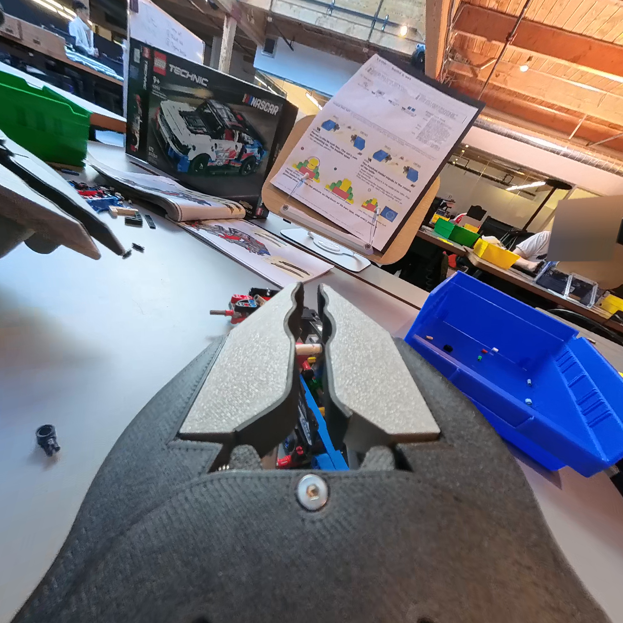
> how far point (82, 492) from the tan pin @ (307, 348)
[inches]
Around 5.7 in.
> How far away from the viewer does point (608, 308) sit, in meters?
Approximately 1.607 m.
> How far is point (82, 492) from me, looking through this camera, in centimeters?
It's roughly 13.3 cm from the lens.
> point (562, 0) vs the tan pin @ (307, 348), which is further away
The more distant is point (562, 0).
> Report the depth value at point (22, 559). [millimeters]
110 mm or so.
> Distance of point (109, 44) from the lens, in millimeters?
I'd estimate 3668 mm.
